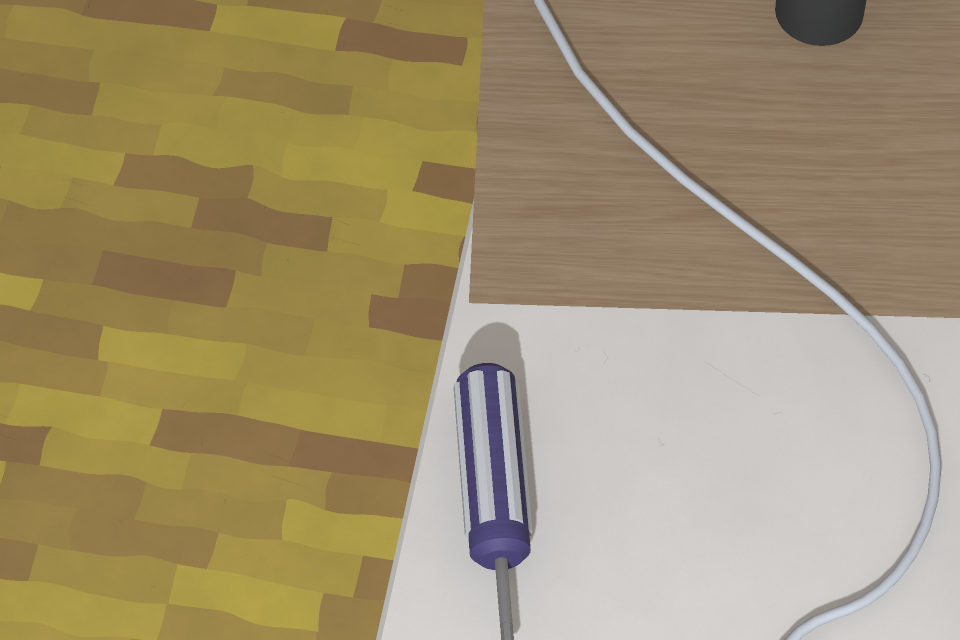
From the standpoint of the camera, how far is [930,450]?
0.951 m

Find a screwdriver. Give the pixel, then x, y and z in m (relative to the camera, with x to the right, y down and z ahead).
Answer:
(493, 475), at (0.004, 0.052, 0.927)

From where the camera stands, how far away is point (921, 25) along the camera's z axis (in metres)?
1.053

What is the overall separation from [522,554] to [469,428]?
0.160 ft

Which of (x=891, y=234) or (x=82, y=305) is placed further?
(x=82, y=305)

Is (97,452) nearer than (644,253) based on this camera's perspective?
No

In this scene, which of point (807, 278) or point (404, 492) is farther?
point (404, 492)

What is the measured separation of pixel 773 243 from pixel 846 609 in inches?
5.76

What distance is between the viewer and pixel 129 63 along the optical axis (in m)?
1.958

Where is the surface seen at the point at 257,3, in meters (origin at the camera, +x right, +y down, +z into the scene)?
(-0.159, -0.226, 1.986)

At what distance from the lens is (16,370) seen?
71.83 inches

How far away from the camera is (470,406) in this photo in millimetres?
944

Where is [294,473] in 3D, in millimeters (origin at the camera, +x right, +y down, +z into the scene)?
(-119, 98, 1782)

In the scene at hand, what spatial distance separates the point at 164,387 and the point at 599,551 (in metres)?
0.916

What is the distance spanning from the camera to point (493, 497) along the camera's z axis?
92.3 cm

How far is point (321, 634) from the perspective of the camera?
1722 mm

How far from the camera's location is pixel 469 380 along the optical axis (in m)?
0.948

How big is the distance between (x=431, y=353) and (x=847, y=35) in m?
0.812
